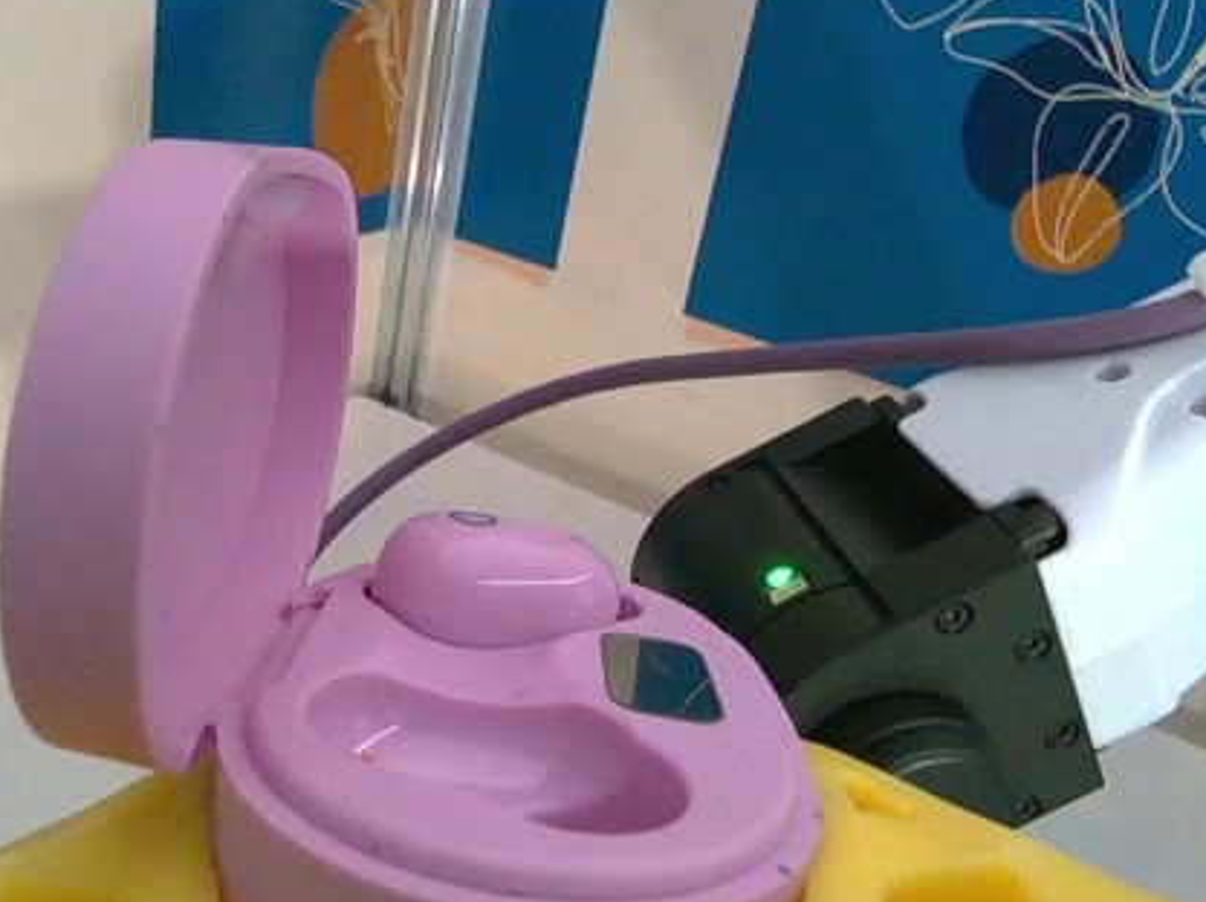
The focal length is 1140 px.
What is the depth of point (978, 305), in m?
0.733
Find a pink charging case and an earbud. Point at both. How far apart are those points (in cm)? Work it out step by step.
Pink charging case: at (516, 842), depth ≈ 6.6 cm
Earbud: at (472, 576), depth ≈ 8.9 cm
Gap in the image plane ≈ 1.2 cm
Depth gap = 8.9 - 6.6 = 2.3 cm
Total distance = √(gap in the image plane² + depth gap²) = √(1.2² + 2.3²) = 2.6 cm
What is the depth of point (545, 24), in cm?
85.1
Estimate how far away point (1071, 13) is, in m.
0.667
